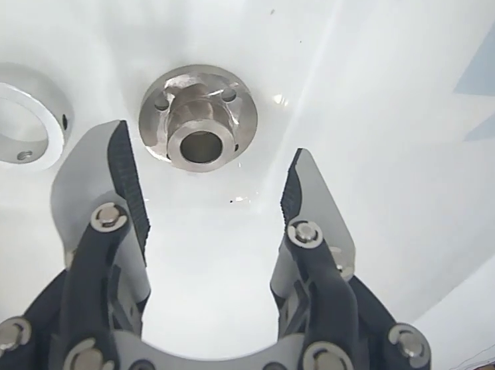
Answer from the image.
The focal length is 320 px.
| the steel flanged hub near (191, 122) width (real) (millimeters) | 55 |
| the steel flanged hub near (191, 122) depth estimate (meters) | 0.131 |
